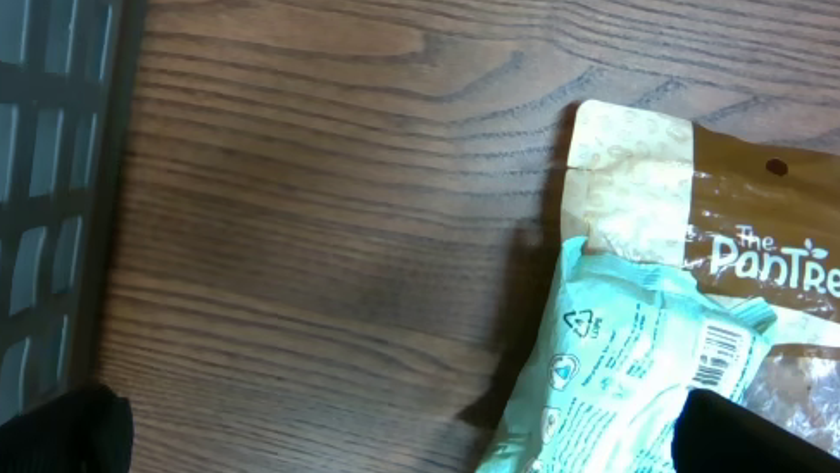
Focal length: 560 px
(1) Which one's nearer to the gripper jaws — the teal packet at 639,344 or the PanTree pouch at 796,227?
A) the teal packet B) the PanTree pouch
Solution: A
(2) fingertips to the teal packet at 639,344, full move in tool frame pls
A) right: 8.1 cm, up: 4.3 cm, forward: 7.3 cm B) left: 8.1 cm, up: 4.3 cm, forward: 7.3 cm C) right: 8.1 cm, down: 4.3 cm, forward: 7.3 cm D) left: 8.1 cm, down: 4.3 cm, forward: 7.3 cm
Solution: C
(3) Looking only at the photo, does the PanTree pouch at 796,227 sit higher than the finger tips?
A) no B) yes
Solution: B
